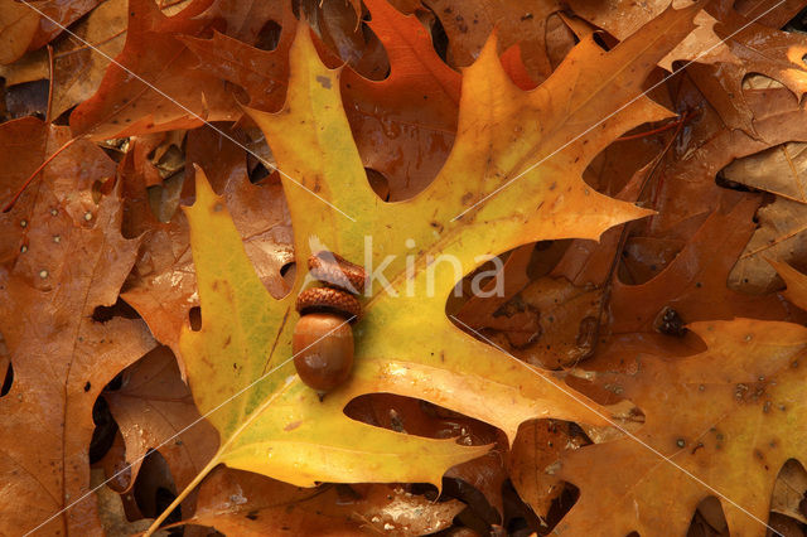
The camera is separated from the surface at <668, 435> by two hundred eight millimetres.
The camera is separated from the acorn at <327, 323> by one hundred ninety-nine millimetres.
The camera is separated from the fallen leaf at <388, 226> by two hundred eight millimetres.
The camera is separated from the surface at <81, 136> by two hundred thirty-seven millimetres.
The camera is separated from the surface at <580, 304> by two hundred twenty-six millimetres.
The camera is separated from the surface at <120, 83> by two hundred thirty-seven millimetres.
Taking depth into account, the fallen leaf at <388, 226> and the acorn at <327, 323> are twenty-six millimetres apart.
